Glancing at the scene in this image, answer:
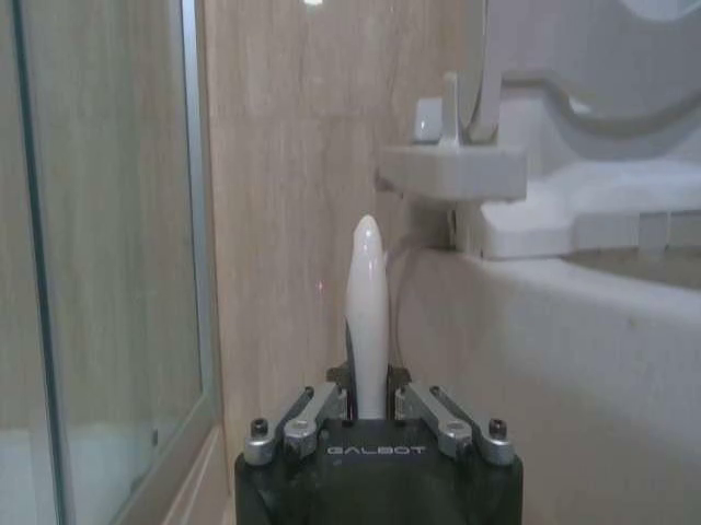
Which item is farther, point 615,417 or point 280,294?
point 280,294

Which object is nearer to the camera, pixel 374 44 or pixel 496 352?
pixel 496 352

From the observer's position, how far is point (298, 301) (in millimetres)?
681

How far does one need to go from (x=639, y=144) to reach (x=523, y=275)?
0.779ft

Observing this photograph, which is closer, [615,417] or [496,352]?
[615,417]

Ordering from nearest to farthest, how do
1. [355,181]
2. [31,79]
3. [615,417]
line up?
[615,417] < [31,79] < [355,181]

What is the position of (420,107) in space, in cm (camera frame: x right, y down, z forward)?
(10.7, -19.2, 56.9)

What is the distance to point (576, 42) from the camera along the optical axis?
1.213 ft

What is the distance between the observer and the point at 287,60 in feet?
2.243

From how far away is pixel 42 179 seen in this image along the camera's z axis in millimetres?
327

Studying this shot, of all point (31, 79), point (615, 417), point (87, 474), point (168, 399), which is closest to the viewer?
point (615, 417)

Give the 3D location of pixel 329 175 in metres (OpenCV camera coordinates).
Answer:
(-0.047, -0.133, 0.691)

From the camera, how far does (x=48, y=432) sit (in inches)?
13.26

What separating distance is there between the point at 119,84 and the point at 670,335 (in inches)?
23.12

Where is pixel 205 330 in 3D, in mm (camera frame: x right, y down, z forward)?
(-269, 88, 645)

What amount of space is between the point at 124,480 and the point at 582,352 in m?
0.551

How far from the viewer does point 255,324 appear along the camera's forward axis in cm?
67.3

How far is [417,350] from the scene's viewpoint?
50.0cm

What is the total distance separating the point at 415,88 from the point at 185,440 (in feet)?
2.116

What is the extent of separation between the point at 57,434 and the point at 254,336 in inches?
13.42

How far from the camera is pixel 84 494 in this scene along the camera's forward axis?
1.294 feet

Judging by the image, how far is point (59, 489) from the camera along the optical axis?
352mm

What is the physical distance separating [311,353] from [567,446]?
19.15 inches
